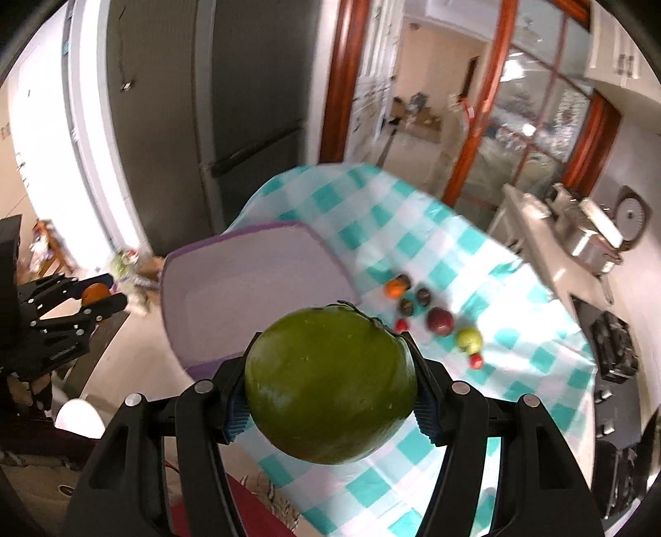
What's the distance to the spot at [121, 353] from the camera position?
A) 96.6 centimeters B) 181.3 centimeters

A

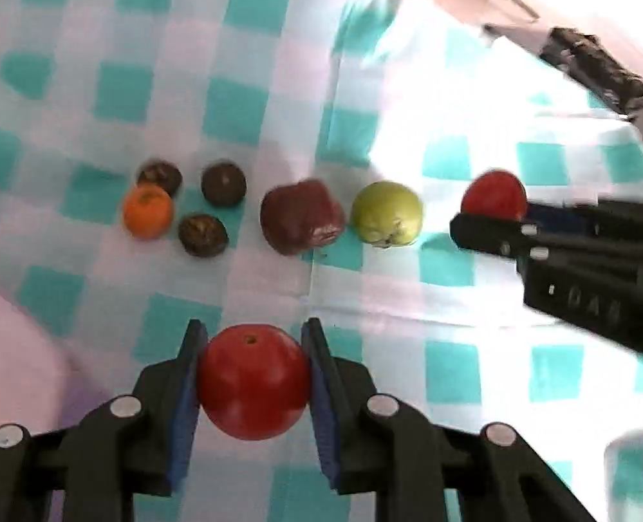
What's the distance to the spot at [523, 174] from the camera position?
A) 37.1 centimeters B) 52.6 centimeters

A

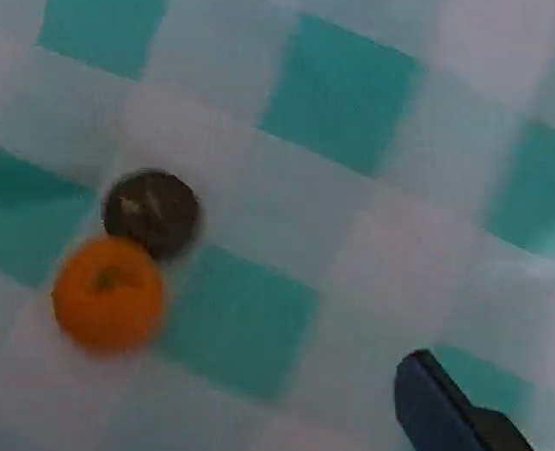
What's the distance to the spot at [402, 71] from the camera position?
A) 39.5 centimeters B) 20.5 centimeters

B

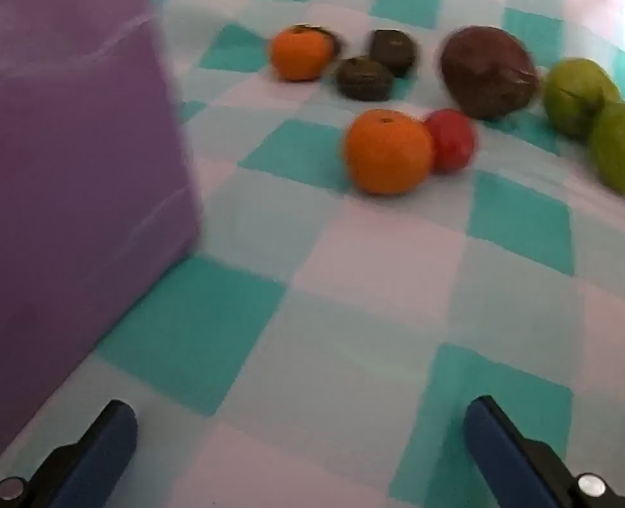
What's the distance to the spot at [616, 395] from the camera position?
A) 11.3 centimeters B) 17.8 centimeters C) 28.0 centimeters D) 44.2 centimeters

A

